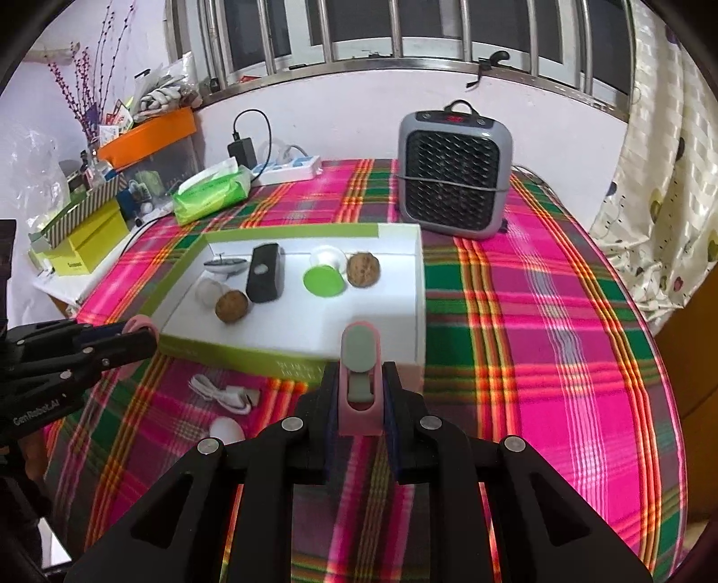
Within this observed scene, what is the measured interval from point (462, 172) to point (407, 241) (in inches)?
3.43

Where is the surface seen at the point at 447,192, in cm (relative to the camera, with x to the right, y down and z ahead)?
(8.9, -10.8, 24.8)

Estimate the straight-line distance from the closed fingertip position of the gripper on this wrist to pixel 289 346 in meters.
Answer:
0.088

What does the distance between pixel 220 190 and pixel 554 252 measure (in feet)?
1.603

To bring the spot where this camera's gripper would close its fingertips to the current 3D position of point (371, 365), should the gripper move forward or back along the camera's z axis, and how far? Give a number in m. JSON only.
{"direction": "back", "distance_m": 0.021}

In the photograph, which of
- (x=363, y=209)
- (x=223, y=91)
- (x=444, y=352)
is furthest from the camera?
(x=223, y=91)

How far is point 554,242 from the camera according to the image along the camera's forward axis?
27.1 centimetres

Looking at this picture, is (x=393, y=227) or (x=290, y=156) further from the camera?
(x=290, y=156)

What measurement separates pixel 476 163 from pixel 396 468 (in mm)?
249

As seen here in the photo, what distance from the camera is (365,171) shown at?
1.507ft

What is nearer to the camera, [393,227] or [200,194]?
[393,227]

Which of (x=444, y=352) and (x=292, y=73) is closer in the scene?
(x=444, y=352)

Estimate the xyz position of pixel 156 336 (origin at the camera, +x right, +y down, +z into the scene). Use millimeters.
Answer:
(-126, 22, 140)

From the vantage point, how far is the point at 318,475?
0.209ft

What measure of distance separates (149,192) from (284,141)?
34.9 cm

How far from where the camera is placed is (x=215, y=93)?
1.538 ft

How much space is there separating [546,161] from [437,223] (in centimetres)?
41.4

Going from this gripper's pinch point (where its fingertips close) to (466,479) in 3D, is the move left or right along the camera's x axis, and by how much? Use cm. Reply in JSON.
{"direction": "right", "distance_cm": 2.6}

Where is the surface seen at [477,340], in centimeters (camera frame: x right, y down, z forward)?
(8.9, 2.9, 19.0)

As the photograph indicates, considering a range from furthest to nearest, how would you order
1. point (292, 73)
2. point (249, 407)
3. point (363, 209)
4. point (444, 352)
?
point (292, 73) → point (363, 209) → point (444, 352) → point (249, 407)

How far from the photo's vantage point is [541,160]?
43.1 cm

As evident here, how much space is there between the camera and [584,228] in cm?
49.4

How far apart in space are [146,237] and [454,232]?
1.646 feet

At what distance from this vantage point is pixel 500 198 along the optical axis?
0.750 ft

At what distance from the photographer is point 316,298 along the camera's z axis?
234 millimetres

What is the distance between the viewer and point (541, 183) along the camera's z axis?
0.417m

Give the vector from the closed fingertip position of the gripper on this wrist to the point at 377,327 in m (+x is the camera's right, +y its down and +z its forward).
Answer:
(0.014, -0.017, 0.077)
